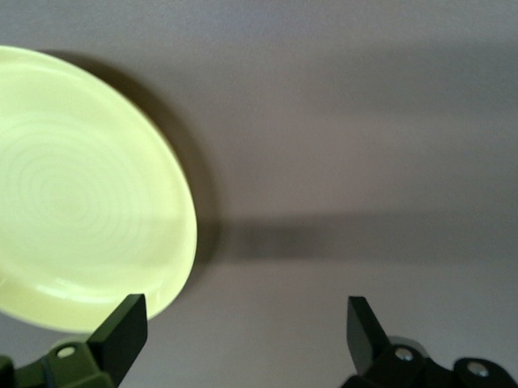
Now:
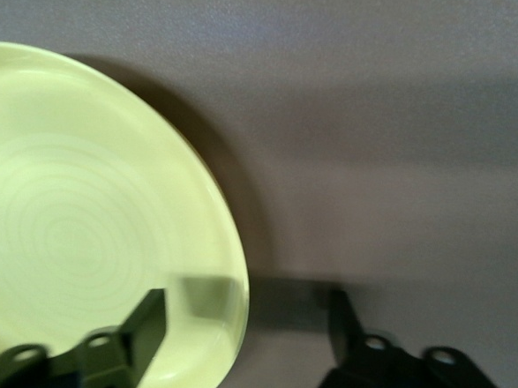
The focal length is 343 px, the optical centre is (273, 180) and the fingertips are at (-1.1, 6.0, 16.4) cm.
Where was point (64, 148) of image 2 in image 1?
[51, 122]
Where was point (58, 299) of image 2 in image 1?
[55, 240]
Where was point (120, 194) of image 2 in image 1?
[97, 156]
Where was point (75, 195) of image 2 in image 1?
[62, 158]
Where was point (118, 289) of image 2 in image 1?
[102, 229]
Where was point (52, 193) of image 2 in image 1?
[43, 157]
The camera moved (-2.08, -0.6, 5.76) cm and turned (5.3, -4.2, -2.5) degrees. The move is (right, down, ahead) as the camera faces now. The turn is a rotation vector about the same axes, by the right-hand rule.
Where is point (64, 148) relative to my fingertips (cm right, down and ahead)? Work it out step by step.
Same point in image 1: (51, 122)
Lens distortion: small
Without the rotation = (51, 122) rotated by (-5.3, 4.2, 2.5) degrees = (89, 147)
Shift in x = 89 − 64 = 25 px
Pixels from centre = 89 − 273 = -184 px
Depth = (focal length × move right − pixels from centre × move ahead) ÷ shift = (343 × (-2.08) − (-184) × 5.76) ÷ 25 = (-713.44 − (-1059.84)) ÷ 25 = 346.4 ÷ 25 = 13.9 cm
Right of the camera = (x − centre x) × depth ÷ focal length = (64 − 273) × 13.9 ÷ 343 = -8.5 cm
Down from the camera = (y − centre y) × depth ÷ focal length = (148 − 180) × 13.9 ÷ 343 = -1.3 cm
Offset = (right, down, depth) − fingertips = (-8.5, -1.3, 13.9) − (-1.1, 6.0, 16.4) = (-7.4, -7.3, -2.5) cm
If I closed now, would that point be between the fingertips? no
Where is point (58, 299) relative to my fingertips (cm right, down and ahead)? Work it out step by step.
Same point in image 1: (55, 240)
Lens distortion: small
Without the rotation = (55, 240) rotated by (-5.3, 4.2, 2.5) degrees = (82, 261)
Shift in y = 261 − 299 = -38 px
Pixels from centre = 261 − 180 = 81 px
Depth = (focal length × move down − pixels from centre × move ahead) ÷ shift = (343 × (-0.6) − 81 × 5.76) ÷ (-38) = (-205.8 − 466.56) ÷ (-38) = -672.36 ÷ (-38) = 17.7 cm
Right of the camera = (x − centre x) × depth ÷ focal length = (58 − 273) × 17.7 ÷ 343 = -11.1 cm
Down from the camera = (y − centre y) × depth ÷ focal length = (299 − 180) × 17.7 ÷ 343 = 6.1 cm
Offset = (right, down, depth) − fingertips = (-11.1, 6.1, 17.7) − (-1.1, 6.0, 16.4) = (-10.0, 0.1, 1.3) cm
If I closed now, would that point be between the fingertips? no
